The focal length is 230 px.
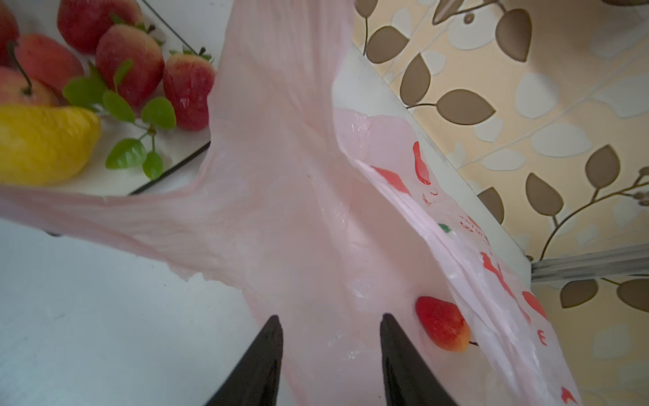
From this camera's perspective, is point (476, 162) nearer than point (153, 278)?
No

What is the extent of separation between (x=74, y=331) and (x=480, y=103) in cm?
65.5

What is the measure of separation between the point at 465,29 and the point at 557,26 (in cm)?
13.6

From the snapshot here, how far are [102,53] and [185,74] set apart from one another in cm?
6.2

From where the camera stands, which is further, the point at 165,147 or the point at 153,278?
the point at 165,147

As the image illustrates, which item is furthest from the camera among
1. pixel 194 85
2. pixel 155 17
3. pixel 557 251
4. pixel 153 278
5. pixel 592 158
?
pixel 557 251

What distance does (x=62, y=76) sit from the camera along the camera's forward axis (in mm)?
189

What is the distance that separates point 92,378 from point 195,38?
1.180ft

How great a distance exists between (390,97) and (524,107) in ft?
0.852

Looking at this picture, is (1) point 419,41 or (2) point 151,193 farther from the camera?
(1) point 419,41

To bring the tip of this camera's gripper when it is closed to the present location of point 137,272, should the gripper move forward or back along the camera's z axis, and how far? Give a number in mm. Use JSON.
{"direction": "forward", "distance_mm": 98}

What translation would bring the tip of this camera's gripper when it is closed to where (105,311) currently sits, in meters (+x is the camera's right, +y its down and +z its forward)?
(-0.174, 0.032, 0.080)

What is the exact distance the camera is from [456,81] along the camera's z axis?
48.7 cm

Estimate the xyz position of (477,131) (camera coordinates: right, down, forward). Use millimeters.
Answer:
(327, -138, 512)

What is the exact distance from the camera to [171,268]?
0.204m

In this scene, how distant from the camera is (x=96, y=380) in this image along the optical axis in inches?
6.31

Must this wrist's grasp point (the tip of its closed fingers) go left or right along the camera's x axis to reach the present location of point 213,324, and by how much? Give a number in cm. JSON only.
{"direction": "left", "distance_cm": 10.6}

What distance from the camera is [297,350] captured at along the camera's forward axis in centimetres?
21.9

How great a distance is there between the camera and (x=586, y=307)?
47.4cm

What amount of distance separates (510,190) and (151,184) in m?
0.670

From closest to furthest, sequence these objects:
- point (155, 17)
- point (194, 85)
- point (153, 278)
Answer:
point (153, 278), point (194, 85), point (155, 17)

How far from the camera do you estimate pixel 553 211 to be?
0.509 metres

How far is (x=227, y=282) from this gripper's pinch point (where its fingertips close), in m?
0.164

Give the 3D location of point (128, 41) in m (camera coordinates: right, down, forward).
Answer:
(-0.183, -0.131, 0.204)

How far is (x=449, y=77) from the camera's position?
0.490m

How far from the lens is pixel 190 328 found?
196 millimetres

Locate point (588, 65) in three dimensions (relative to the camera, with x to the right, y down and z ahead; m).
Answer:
(0.424, -0.205, 0.375)
